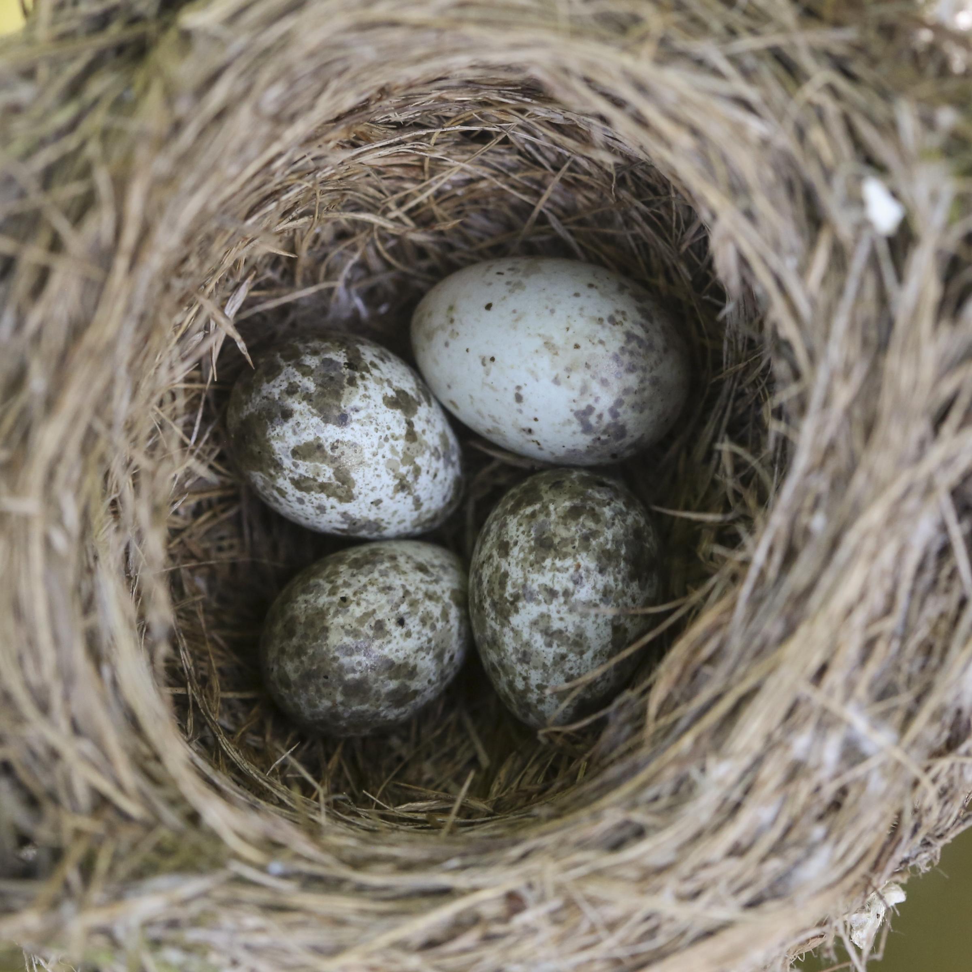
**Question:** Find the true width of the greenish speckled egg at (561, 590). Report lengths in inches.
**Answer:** Looks like 0.5 inches.

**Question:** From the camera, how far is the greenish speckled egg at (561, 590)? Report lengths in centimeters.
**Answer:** Looks like 9.5 centimeters.

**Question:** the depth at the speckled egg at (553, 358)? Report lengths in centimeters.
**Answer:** It's 9.7 centimeters away.

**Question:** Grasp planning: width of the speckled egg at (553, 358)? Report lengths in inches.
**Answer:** About 0.6 inches across.

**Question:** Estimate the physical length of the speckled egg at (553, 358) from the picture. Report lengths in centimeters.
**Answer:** close to 2.2 centimeters

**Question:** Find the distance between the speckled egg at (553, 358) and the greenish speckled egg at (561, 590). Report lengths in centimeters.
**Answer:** Around 1.7 centimeters, point to point.

